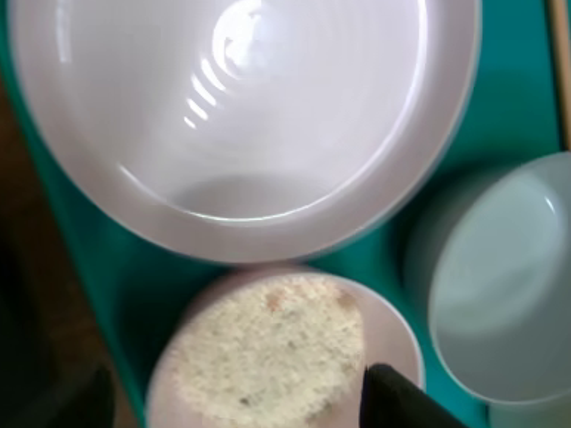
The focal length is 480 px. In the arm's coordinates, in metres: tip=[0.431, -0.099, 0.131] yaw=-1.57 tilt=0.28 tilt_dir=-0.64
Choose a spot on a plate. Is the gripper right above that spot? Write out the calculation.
Plate: at (245, 78)
Where the gripper would land: (190, 228)
Error right in the picture ~ 0.026 m
Error up in the picture ~ 0.063 m
Picture right, in the arm's axes = (cos(yaw), sin(yaw)) = (cos(-1.57), sin(-1.57)) = (0.001, -1.000)
Picture up, in the arm's axes = (-sin(yaw), cos(yaw)) = (1.000, 0.001)
Move = error right * picture right + error up * picture up = 0.026 * (0.001, -1.000) + 0.063 * (1.000, 0.001) = (0.063, -0.026) m
Goal = tip + move = (0.431, -0.099) + (0.063, -0.026) = (0.494, -0.125) m
Distance to move = sqrt(0.063**2 + (-0.026)**2) = 0.068 m
Lined up (within 0.02 m)? 0.068 >= 0.02, so no
